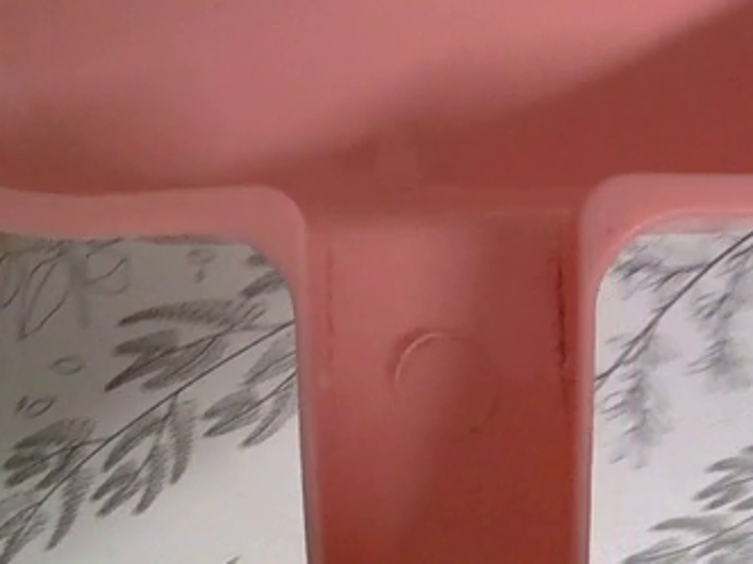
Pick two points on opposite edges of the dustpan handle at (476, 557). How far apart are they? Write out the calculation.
Real size ≈ 2.4 cm
Opposite edges: (309, 558), (584, 557)
Size in pixels = √((584 − 309)² + (558 − 557)²) = 275 px
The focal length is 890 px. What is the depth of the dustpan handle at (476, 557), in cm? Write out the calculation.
Depth = focal length × real size / size in pixels = 890 × 2.4 / 275 = 7.8 cm
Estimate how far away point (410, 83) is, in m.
0.109
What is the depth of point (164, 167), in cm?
10.8
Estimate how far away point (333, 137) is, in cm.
10.8
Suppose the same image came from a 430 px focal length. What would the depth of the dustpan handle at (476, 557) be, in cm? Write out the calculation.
Depth = focal length × real size / size in pixels = 430 × 2.4 / 275 = 3.8 cm
